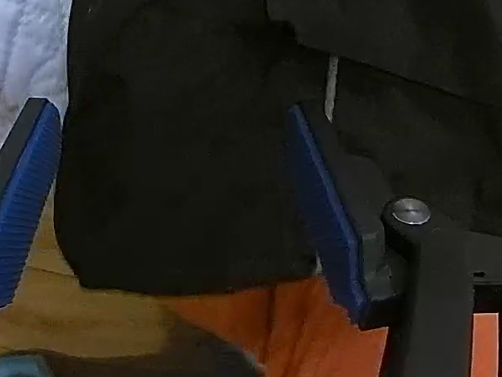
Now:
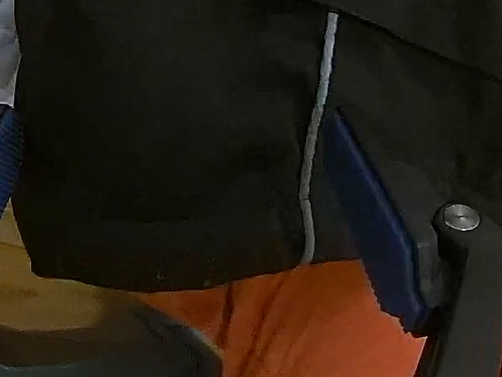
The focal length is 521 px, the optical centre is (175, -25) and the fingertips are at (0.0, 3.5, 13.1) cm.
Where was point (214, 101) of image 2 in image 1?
[229, 137]
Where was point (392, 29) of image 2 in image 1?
[391, 69]
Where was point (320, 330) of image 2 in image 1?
[349, 342]
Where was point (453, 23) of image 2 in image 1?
[454, 60]
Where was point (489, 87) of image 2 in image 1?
[500, 116]
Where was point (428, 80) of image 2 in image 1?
[439, 114]
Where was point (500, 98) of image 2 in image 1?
out of view
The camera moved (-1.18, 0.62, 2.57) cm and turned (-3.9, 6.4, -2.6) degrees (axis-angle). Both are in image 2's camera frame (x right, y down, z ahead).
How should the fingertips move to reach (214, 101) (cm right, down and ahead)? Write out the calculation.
In image 1: (229, 137)
Lens distortion: small
Without the rotation = (229, 137) rotated by (3.9, -6.4, 2.6) degrees = (164, 99)
Parallax in x = 164 - 214 = -50 px
Pixels from centre = 164 - 175 = -11 px
Depth = (focal length * move right - pixels from centre * move ahead) / parallax = (521 * (-1.18) - (-11) * 2.57) / (-50) = (-614.78 - (-28.27)) / (-50) = -586.51 / (-50) = 11.7 cm
Right of the camera = (x - centre x) * depth / focal length = (214 - 175) * 11.7 / 521 = 0.9 cm
Down from the camera = (y - centre y) * depth / focal length = (101 - (-25)) * 11.7 / 521 = 2.8 cm
From the fingertips = (right, down, depth) - fingertips = (0.9, 2.8, 11.7) - (0.0, 3.5, 13.1) = (0.9, -0.7, -1.4) cm
If I closed now, would that point be between the fingertips? yes
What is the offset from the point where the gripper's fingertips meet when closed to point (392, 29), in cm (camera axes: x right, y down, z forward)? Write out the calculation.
In image 1: (391, 69)
Lens distortion: large, but it mostly cancels out here
Without the rotation = (391, 69) rotated by (3.9, -6.4, 2.6) degrees = (320, 38)
Parallax in x = 320 - 392 = -72 px
Pixels from centre = 320 - 175 = 145 px
Depth = (focal length * move right - pixels from centre * move ahead) / parallax = (521 * (-1.18) - 145 * 2.57) / (-72) = (-614.78 - 372.65) / (-72) = -987.43 / (-72) = 13.7 cm
Right of the camera: about 6.1 cm
Down from the camera: about 1.5 cm
From the fingertips = (right, down, depth) - fingertips = (6.1, 1.5, 13.7) - (0.0, 3.5, 13.1) = (6.1, -2.0, 0.6) cm
If I closed now, would that point be between the fingertips? no
